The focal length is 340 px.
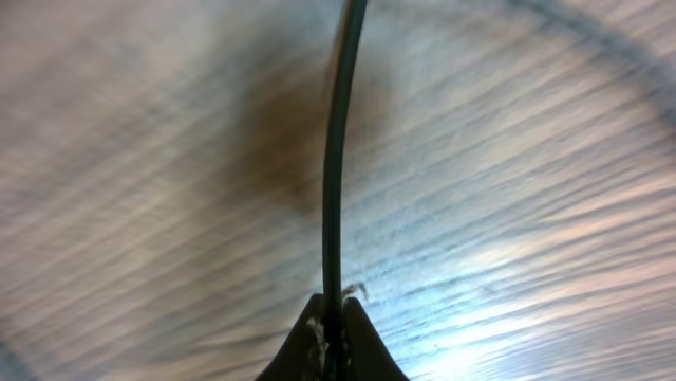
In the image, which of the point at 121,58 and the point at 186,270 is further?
the point at 186,270

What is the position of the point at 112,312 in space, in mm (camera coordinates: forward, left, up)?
(128, 85, -46)

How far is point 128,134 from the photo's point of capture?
4.23 inches

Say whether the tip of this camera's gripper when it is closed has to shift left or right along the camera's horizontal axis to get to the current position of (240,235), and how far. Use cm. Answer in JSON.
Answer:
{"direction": "left", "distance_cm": 3.3}

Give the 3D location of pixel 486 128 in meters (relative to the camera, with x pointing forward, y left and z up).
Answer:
(0.109, -0.047, 0.020)

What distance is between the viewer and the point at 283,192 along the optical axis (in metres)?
0.11

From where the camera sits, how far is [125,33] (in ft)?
0.32

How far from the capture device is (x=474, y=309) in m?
0.13

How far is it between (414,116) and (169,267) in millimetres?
100

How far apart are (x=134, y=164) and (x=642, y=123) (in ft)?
0.54

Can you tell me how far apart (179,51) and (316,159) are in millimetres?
52

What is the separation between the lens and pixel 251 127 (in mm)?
108

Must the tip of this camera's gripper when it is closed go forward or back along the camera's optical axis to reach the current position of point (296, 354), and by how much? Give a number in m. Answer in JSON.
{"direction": "back", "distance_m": 0.034}

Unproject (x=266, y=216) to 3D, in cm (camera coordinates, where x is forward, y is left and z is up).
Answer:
(11.7, 2.5, -0.9)

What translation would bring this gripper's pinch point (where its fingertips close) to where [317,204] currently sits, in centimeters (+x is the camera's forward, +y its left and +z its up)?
(2.1, 0.6, 2.9)

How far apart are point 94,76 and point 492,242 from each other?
140 millimetres

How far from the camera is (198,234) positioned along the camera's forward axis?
4.67 inches

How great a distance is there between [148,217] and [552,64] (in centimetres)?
13.9

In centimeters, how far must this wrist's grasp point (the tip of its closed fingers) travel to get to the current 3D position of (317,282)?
3.1

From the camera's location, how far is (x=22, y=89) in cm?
10.3

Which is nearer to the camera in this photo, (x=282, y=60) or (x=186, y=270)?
(x=282, y=60)

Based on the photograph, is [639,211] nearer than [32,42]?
No

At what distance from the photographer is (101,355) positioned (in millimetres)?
134

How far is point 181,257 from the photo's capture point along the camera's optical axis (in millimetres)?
121

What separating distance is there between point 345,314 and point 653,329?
0.455ft
